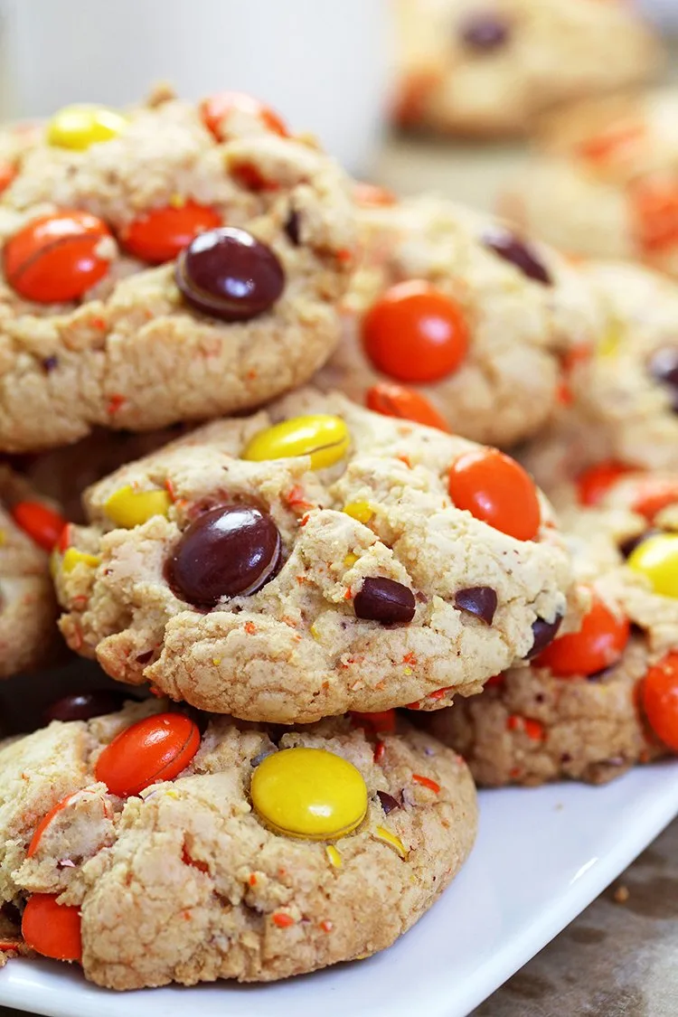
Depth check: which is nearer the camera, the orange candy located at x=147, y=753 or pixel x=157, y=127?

The nearer one is the orange candy located at x=147, y=753.

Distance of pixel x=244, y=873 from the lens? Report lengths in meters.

Approximately 0.215 m.

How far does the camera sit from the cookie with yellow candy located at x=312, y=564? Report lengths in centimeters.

22.6 cm or so.

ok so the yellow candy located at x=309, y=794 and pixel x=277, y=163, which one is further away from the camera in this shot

Pixel x=277, y=163 is further away.

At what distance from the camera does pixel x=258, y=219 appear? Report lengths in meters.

Roughly 0.262 m from the viewpoint.

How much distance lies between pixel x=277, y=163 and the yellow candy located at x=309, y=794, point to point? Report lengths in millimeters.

It's about 95 mm.

